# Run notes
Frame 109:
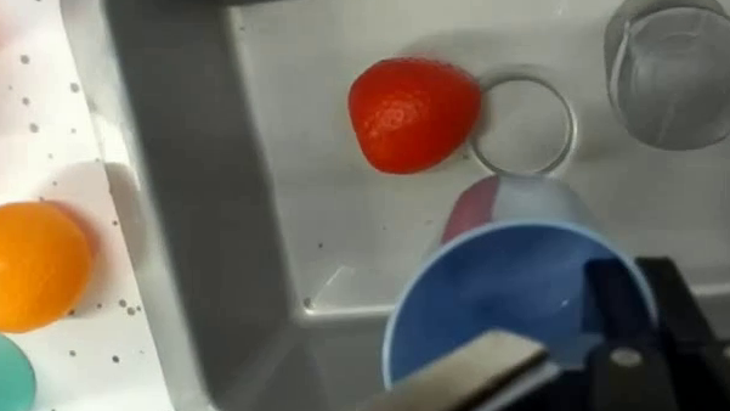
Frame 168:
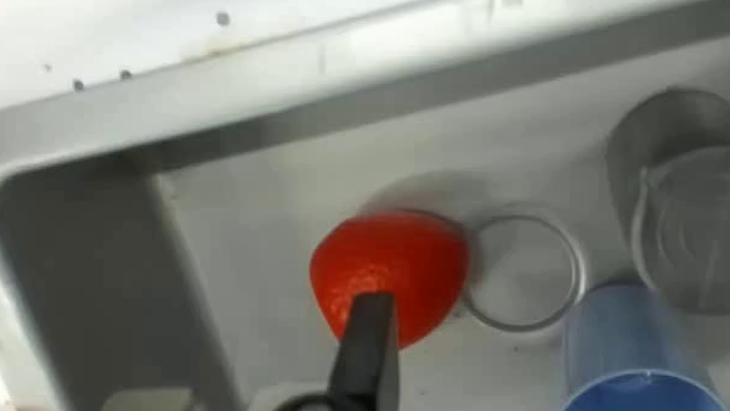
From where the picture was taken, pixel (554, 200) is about 10.4 inches away.
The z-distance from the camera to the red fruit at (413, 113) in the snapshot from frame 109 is 11.9 inches.
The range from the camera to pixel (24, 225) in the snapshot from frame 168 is 9.4 inches.
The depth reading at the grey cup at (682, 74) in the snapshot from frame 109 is 9.6 inches.
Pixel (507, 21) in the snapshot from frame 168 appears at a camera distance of 7.2 inches.
